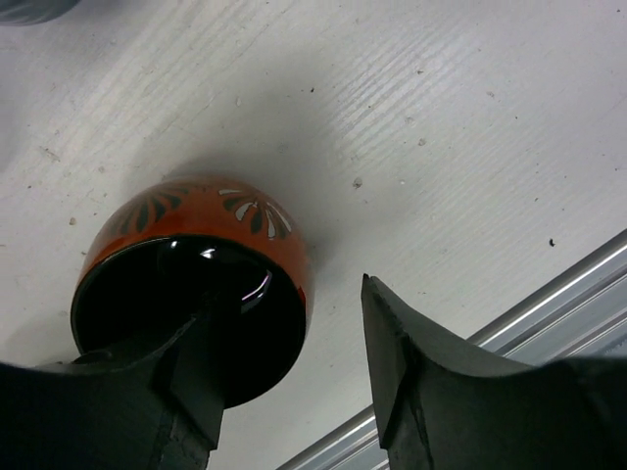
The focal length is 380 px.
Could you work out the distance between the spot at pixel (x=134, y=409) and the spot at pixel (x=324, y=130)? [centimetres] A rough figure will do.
around 12 centimetres
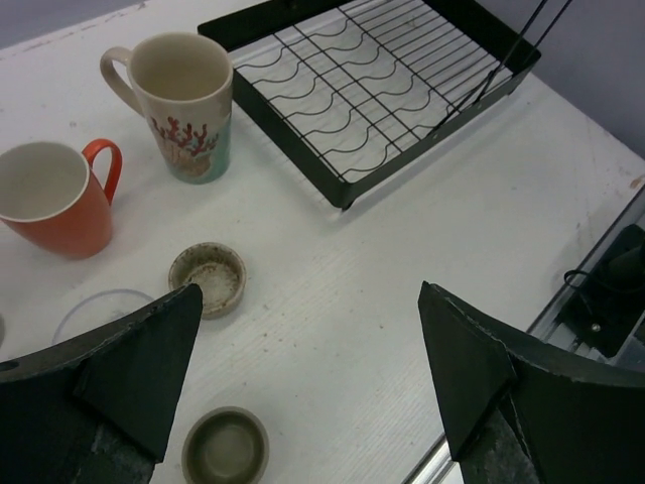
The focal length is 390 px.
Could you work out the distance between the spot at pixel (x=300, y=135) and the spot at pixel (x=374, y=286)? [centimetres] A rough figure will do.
around 21 centimetres
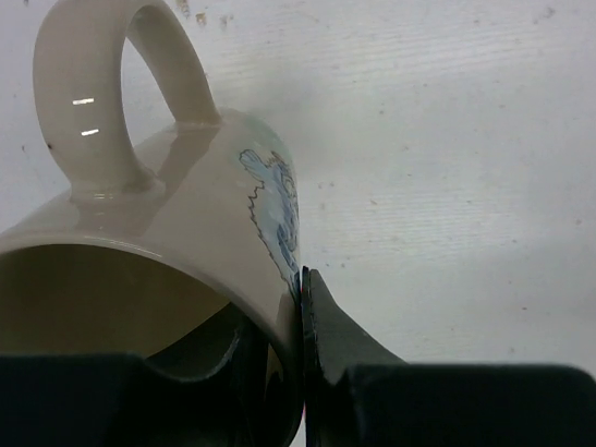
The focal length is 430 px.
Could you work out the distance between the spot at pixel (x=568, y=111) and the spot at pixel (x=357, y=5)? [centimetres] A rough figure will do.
around 15 centimetres
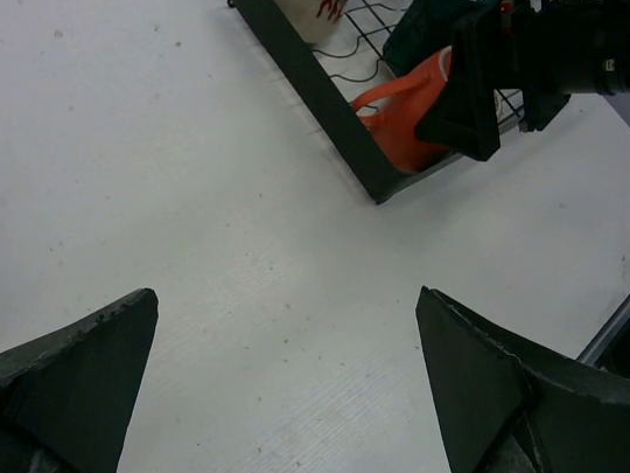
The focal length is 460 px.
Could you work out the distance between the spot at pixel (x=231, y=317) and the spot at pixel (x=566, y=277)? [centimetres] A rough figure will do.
around 38 centimetres
